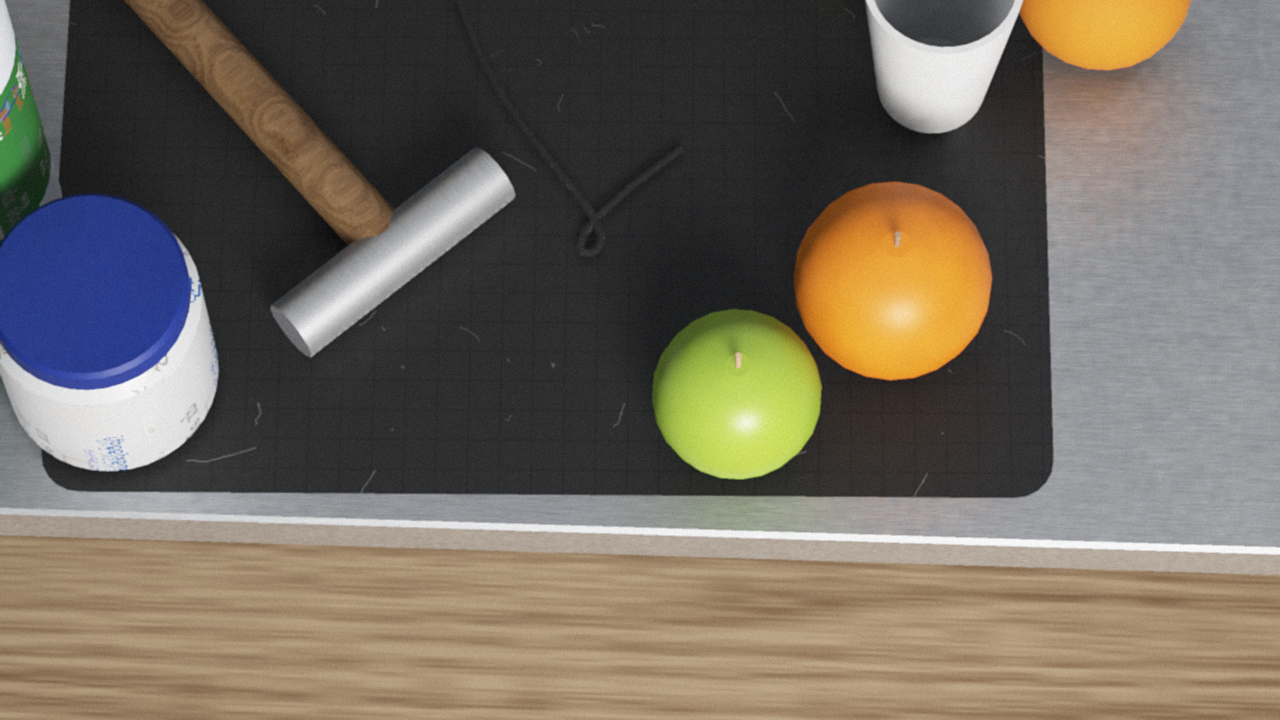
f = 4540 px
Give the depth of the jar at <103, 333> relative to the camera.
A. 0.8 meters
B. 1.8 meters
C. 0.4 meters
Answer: B
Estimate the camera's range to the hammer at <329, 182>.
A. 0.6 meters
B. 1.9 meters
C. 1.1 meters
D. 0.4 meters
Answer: B
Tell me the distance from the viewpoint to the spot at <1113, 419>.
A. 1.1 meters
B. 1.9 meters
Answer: B
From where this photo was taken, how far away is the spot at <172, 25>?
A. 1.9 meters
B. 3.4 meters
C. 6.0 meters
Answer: A
